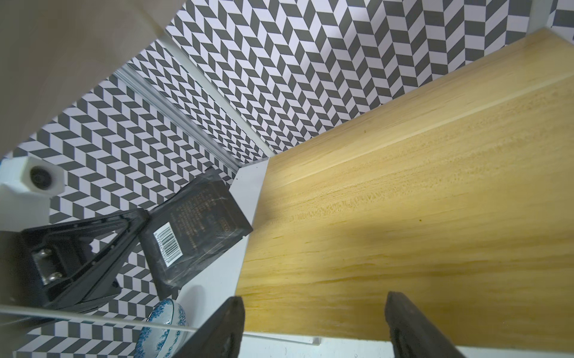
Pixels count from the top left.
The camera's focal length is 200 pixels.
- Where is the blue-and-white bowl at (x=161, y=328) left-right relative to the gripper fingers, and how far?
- Roughly 0.048 m left.
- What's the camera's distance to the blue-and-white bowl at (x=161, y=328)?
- Maybe 0.070 m.
